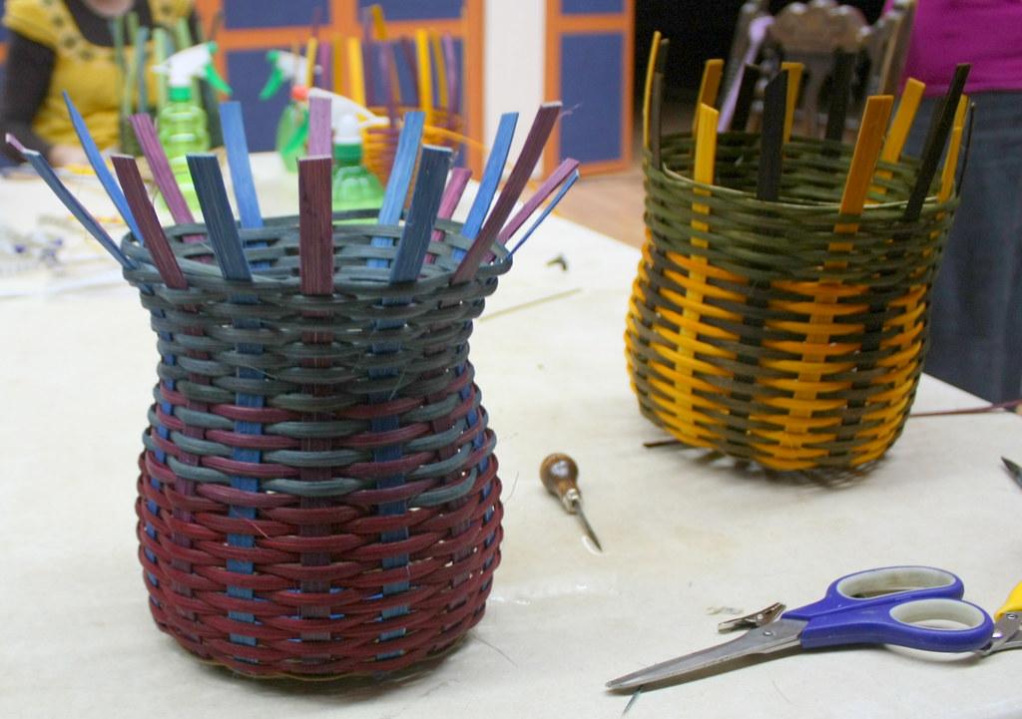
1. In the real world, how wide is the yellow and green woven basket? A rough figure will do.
Approximately 200 mm
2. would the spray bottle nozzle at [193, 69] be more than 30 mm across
Yes
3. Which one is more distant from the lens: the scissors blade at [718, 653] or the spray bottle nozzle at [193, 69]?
The spray bottle nozzle
